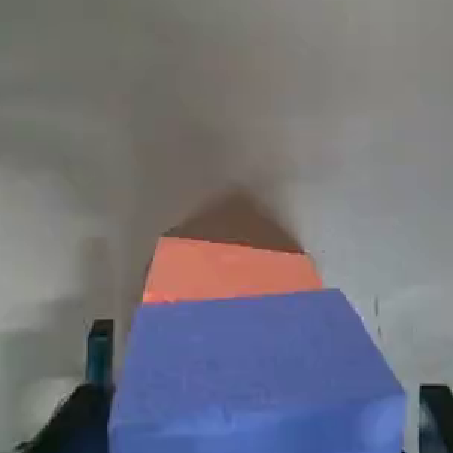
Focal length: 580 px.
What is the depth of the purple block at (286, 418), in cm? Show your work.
Physical size: about 5.7 cm
Opposite edges: (111, 418), (403, 418)
Apparent size = 403 - 111 = 292 px
Depth = focal length * physical size / apparent size = 580 * 5.7 / 292 = 11.3 cm
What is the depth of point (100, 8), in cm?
20.3
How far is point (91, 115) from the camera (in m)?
0.210
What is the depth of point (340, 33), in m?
0.219
